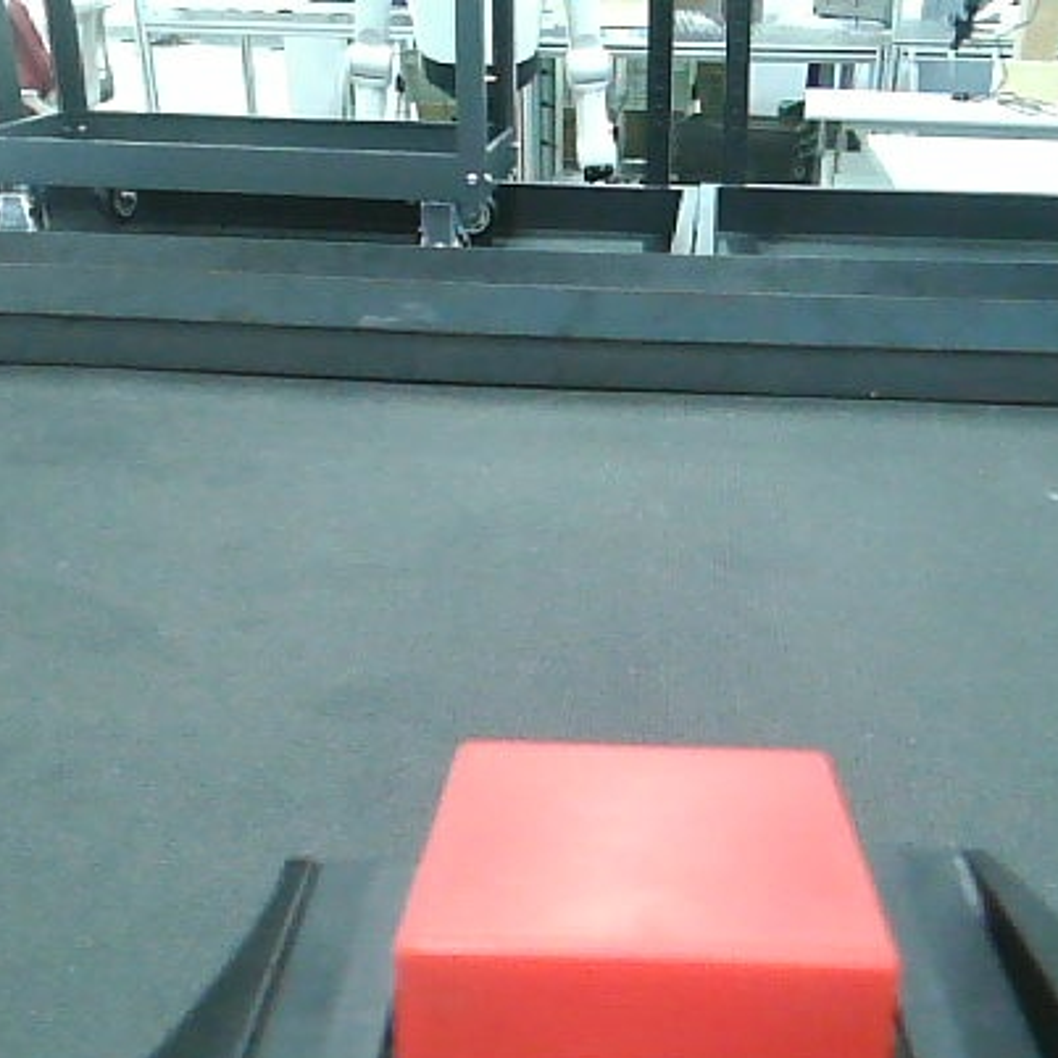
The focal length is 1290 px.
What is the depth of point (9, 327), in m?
1.001
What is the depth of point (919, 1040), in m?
0.094
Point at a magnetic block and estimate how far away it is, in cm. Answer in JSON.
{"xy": [648, 961], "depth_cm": 8.3}
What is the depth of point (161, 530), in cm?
75.1
